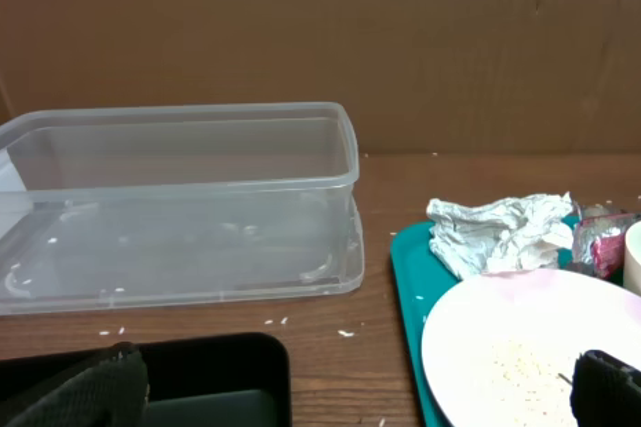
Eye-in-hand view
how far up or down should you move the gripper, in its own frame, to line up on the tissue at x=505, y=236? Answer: down: 10.7 cm
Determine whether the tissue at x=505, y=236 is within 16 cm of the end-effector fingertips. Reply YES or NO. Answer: NO
